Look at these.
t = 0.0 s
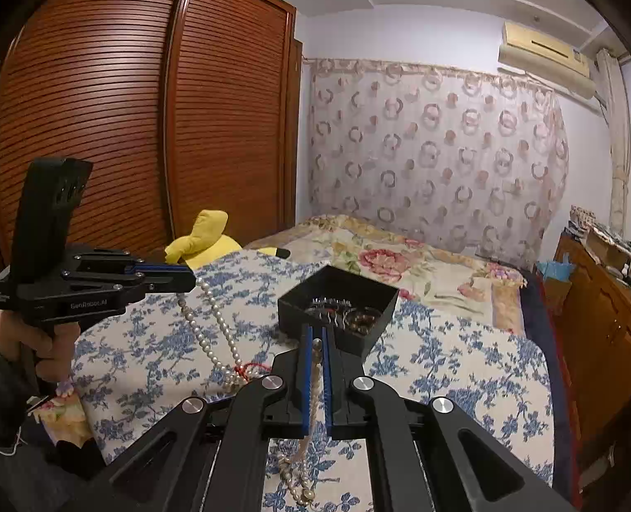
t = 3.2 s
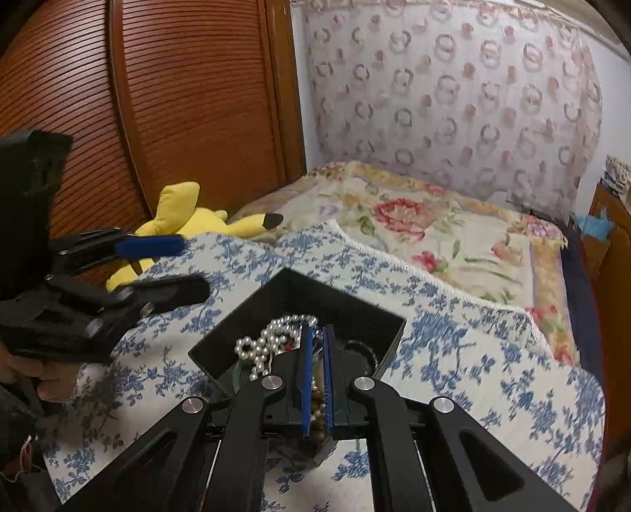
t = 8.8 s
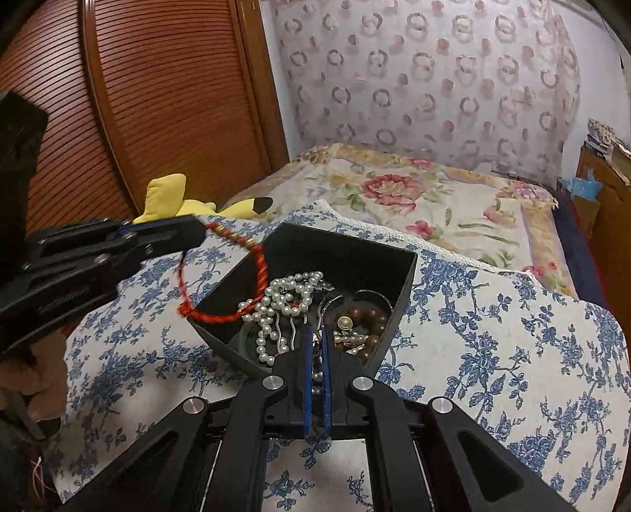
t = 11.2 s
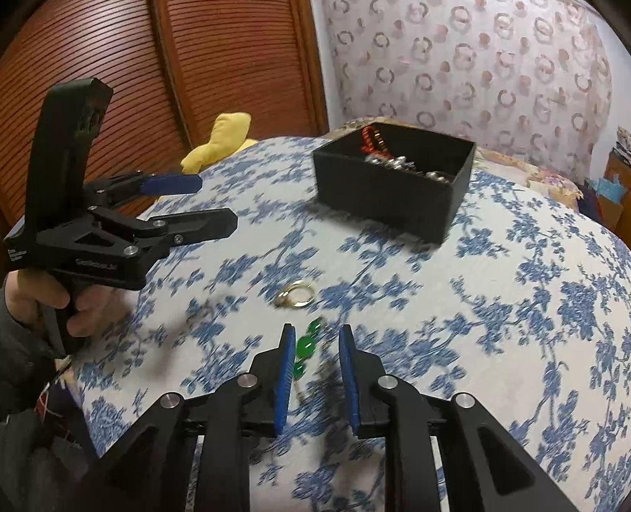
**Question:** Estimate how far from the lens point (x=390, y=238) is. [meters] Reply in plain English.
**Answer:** I'd estimate 0.20m.

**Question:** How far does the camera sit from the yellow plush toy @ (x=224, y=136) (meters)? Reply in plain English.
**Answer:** Looks like 0.60m.

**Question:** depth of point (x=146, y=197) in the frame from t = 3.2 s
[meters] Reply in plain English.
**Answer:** Roughly 0.72m.

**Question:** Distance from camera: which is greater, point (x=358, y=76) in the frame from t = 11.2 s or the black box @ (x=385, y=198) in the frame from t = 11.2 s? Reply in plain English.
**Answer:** Point (x=358, y=76) in the frame from t = 11.2 s, it's more distant.

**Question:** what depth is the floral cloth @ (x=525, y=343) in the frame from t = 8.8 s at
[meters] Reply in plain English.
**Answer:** The camera is 0.16m from the floral cloth @ (x=525, y=343) in the frame from t = 8.8 s.

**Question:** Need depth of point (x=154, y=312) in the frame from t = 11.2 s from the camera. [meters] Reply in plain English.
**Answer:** Roughly 0.18m.

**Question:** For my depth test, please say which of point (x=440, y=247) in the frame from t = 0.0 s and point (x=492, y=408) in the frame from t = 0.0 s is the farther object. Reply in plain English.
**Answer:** Point (x=440, y=247) in the frame from t = 0.0 s is further.

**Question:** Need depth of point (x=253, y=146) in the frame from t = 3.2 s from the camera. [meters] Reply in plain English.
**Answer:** Roughly 1.08m from the viewpoint.

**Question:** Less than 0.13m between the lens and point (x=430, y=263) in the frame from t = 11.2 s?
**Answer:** No.

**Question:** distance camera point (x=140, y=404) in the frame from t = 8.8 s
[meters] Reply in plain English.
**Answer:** 0.16m from the camera.

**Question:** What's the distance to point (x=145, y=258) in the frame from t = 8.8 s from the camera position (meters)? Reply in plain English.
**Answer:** Roughly 0.11m from the viewpoint.

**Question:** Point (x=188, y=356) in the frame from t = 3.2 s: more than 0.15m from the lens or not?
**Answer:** Yes.

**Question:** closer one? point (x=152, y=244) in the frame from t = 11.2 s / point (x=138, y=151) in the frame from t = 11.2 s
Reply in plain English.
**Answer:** Pretty sure it's point (x=152, y=244) in the frame from t = 11.2 s.

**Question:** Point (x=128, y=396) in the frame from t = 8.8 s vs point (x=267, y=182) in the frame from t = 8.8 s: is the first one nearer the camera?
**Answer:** Yes.

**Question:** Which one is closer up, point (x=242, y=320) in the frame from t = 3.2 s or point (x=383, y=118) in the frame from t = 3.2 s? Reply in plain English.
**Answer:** Point (x=242, y=320) in the frame from t = 3.2 s is closer to the camera.

